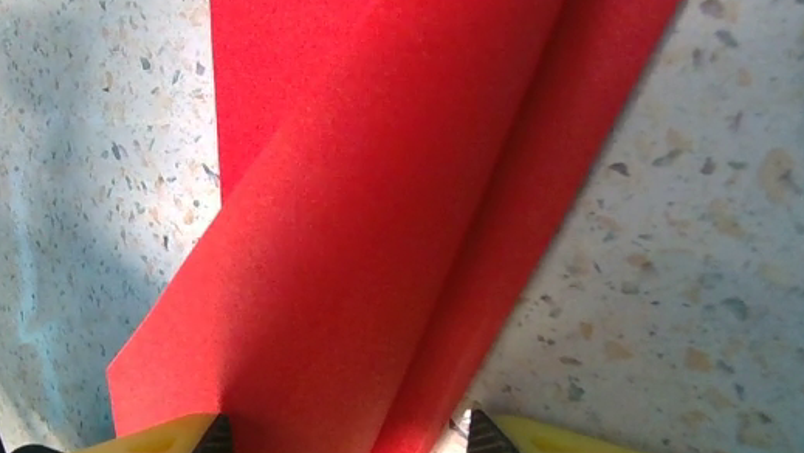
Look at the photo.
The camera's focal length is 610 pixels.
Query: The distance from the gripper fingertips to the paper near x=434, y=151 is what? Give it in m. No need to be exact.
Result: approx. 0.05 meters
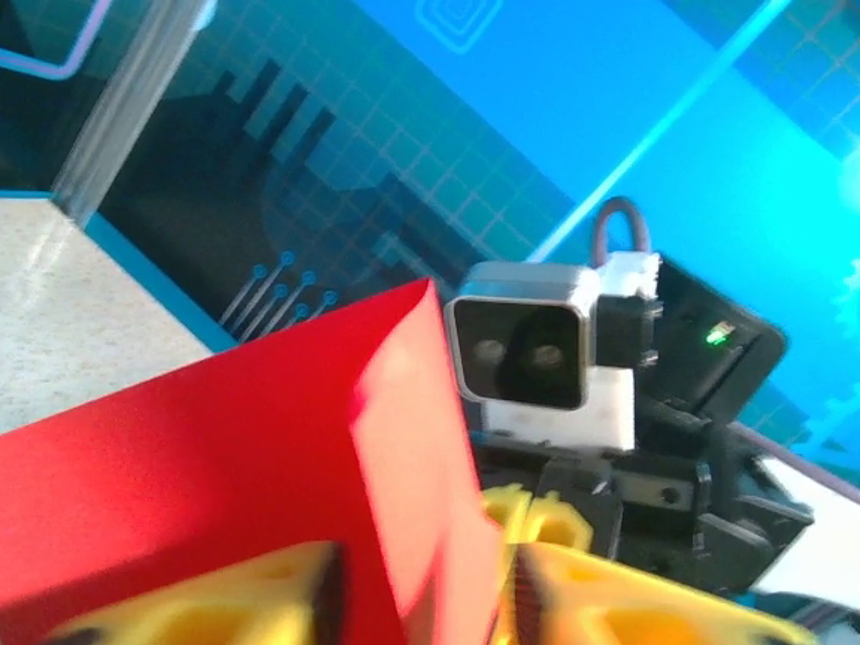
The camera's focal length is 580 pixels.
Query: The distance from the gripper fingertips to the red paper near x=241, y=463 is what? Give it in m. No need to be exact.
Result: approx. 0.03 meters
